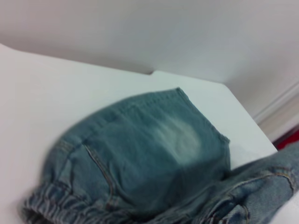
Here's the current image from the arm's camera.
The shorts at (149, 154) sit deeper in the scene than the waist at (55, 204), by 14.5 centimetres.
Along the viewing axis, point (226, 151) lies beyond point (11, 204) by 33.9 centimetres.
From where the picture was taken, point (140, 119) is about 47.6 centimetres away.
